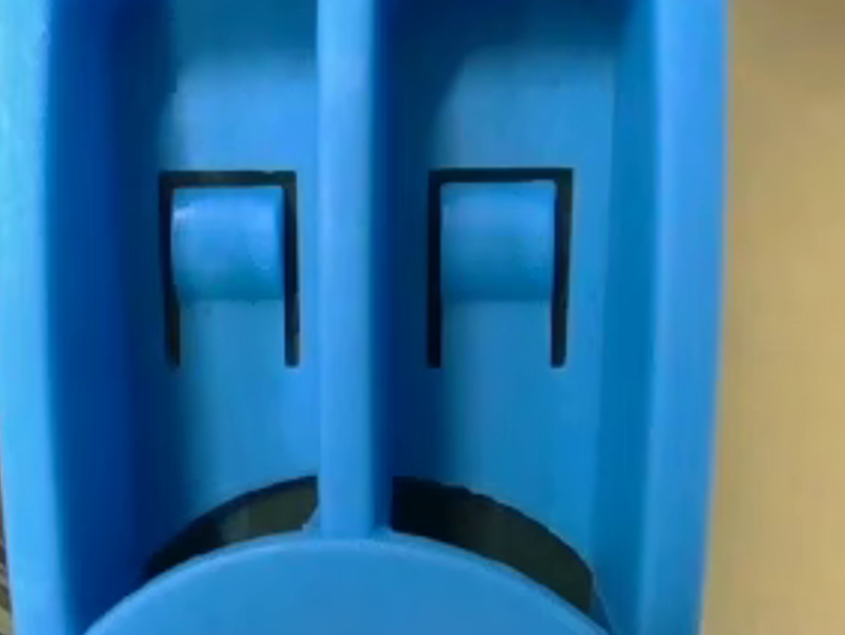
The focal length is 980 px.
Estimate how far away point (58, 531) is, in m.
0.071
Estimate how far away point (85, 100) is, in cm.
7.1
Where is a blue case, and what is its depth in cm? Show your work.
Position in the image: (358, 109)
Opposite edges: (1, 440), (711, 440)
Size in pixels = 711 - 1 = 710 px
Physical size: about 5.0 cm
Depth = focal length * physical size / size in pixels = 980 * 5.0 / 710 = 6.9 cm
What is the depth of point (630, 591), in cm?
7.0
